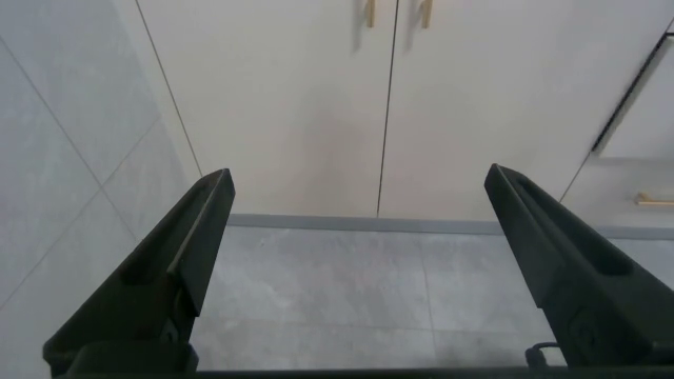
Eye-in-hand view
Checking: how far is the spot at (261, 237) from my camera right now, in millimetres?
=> 970 mm
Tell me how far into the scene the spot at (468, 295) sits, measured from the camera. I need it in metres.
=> 0.859 m
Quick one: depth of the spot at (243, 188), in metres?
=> 0.824 m
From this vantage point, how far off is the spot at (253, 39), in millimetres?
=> 578 mm
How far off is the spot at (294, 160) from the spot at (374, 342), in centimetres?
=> 45.1 cm
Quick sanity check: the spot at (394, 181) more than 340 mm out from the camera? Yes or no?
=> yes
